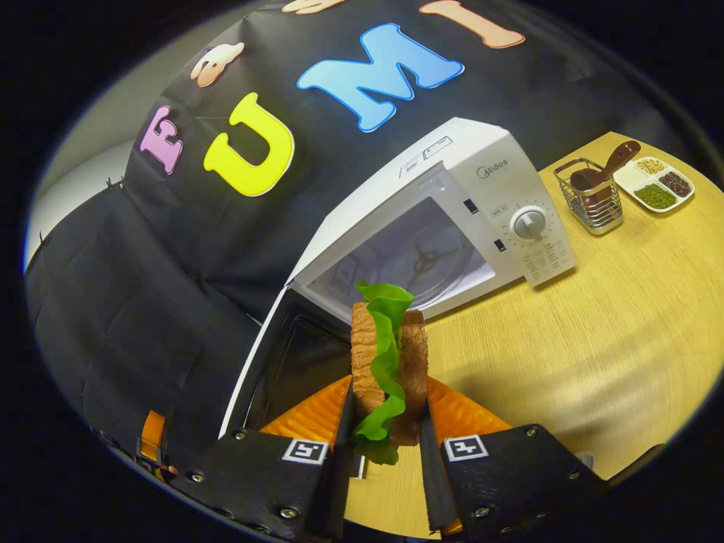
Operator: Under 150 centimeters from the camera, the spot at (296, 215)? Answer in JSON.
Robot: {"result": true}
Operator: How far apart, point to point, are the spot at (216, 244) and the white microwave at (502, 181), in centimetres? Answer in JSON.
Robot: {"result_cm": 90.8}
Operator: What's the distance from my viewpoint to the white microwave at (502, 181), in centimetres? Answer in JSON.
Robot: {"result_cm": 19.7}
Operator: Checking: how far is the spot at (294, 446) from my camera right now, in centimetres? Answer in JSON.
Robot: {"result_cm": 6.0}
